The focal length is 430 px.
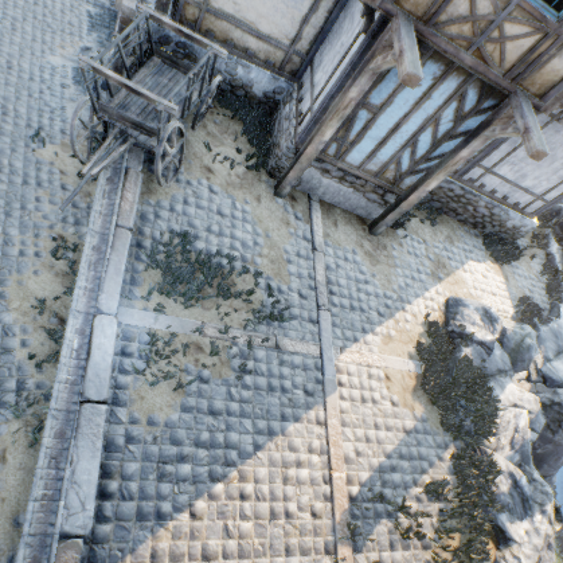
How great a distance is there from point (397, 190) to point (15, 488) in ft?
30.1

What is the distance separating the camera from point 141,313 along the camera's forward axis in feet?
22.7

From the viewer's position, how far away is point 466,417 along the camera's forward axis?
29.8 feet

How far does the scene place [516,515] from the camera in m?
8.44

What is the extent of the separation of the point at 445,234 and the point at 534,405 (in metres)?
4.95

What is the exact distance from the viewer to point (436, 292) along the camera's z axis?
10.9 m

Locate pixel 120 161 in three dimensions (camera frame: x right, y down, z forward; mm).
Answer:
(-3016, -2207, 8119)

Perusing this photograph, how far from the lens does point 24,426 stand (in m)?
6.25

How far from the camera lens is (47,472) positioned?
5.27 meters

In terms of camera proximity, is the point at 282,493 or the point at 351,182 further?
the point at 351,182

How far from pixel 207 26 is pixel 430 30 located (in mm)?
4678

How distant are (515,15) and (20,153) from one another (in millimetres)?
9788

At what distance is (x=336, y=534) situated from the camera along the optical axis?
6.63 meters

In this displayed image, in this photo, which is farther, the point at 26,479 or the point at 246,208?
the point at 246,208

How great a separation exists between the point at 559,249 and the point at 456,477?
9.91 meters

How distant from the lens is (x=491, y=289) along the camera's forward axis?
12116 mm

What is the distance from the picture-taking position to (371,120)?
863cm

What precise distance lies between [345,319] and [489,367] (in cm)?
385

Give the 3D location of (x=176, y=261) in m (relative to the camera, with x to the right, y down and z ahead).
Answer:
(-1.87, -0.34, 7.64)

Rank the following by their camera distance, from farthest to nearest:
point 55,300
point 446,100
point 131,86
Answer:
point 446,100 → point 55,300 → point 131,86

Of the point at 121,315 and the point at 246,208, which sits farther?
the point at 246,208

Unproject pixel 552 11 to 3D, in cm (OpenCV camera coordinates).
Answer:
(403, -399, 680)

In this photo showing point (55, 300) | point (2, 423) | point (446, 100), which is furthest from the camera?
point (446, 100)
